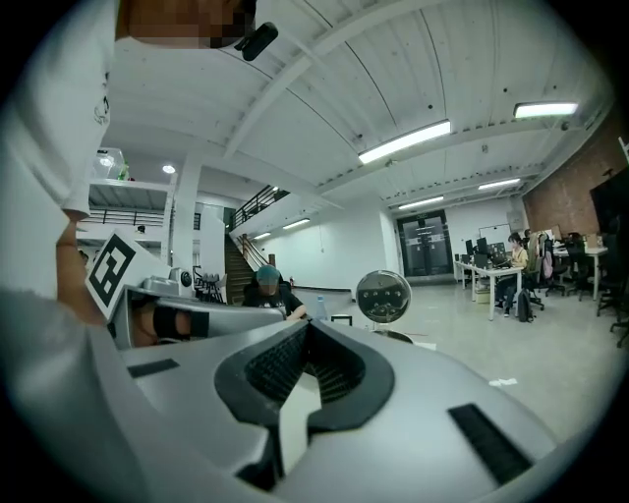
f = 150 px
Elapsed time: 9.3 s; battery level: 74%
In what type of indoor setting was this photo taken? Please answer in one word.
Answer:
Office
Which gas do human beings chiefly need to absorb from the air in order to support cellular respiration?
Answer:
Human beings chiefly need to absorb oxygen from the air.
does point [314, 259] sit closer to the lens than the point @ [384, 296] does
Answer:
no
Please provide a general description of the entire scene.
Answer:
A wide-angle view shows a bright indoor workspace with a white ceiling, long ceiling lights and a pale floor, with a grey gripper in the foreground. A person wearing a teal head covering is near the centre, close to a staircase, and another person stands or sits close to the camera on the left. Desks, chairs and a further person are visible on the right.
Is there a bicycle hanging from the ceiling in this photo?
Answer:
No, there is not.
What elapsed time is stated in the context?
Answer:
9.3 s
